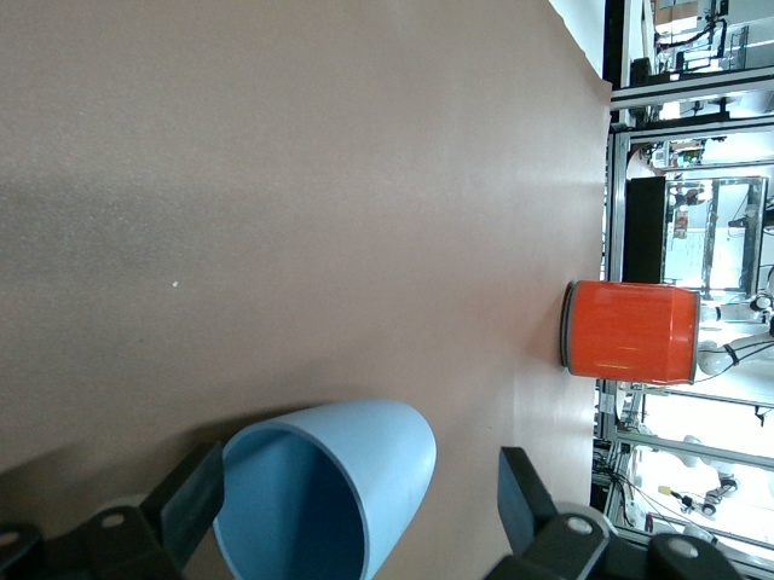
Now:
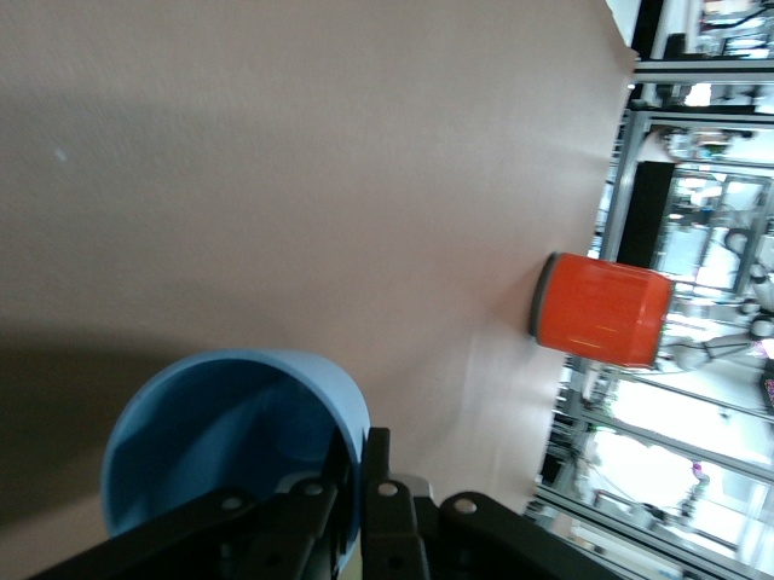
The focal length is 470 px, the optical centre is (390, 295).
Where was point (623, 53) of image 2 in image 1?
[600, 87]
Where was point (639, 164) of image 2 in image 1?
[628, 182]
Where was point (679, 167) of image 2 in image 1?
[666, 179]
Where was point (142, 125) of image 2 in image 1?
[234, 241]
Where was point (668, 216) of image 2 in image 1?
[666, 227]
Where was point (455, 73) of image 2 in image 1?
[469, 136]
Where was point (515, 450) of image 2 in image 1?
[566, 485]
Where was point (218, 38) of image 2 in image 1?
[285, 151]
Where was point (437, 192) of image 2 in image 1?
[468, 248]
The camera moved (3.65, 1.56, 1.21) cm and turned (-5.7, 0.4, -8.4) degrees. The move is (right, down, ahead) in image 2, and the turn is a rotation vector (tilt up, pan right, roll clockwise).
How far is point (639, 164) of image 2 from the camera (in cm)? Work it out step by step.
Match in image 1: (628, 182)
Lens distortion: small
With the camera's turn undone = (628, 182) rotated by (5.7, -0.4, 8.4) degrees = (648, 169)
Shift in x = 648 - 639 = 9 px, too small to triangulate
Depth by eye ~ 166.7 cm
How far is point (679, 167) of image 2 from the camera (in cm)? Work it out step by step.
Match in image 1: (666, 179)
Lens distortion: small
With the camera's turn undone = (666, 179) rotated by (5.7, -0.4, 8.4) degrees = (686, 172)
Shift in x = 686 - 679 = 7 px, too small to triangulate
Depth by eye ~ 162.6 cm
